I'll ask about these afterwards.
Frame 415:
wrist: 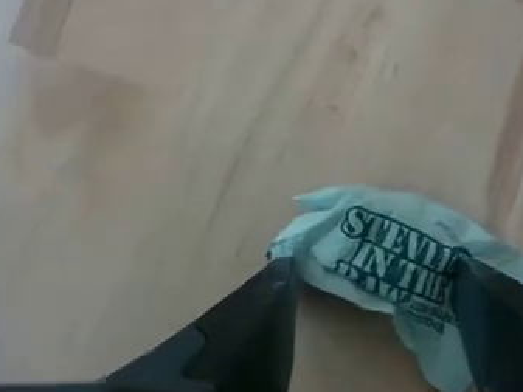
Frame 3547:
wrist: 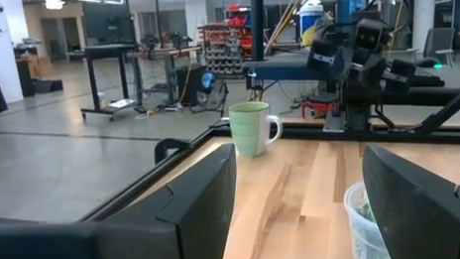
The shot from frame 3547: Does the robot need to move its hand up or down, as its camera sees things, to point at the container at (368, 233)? down
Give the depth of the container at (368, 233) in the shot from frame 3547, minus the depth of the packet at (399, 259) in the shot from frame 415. 20.5 centimetres
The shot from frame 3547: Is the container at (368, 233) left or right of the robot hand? right
